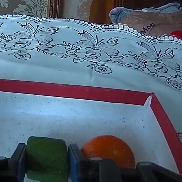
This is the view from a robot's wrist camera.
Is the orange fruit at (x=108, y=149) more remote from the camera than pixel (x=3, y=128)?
no
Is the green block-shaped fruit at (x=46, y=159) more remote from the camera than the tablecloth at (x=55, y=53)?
no
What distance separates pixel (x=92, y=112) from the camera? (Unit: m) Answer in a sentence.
Pixel (x=92, y=112) sits 0.225m from the camera.
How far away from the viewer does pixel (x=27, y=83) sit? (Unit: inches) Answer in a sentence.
Pixel (x=27, y=83) sits 8.3in from the camera.
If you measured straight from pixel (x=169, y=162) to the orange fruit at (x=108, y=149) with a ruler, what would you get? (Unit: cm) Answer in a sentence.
Taking depth into account, pixel (x=169, y=162) and the orange fruit at (x=108, y=149) are 6.2cm apart.
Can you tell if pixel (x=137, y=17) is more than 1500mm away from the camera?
no
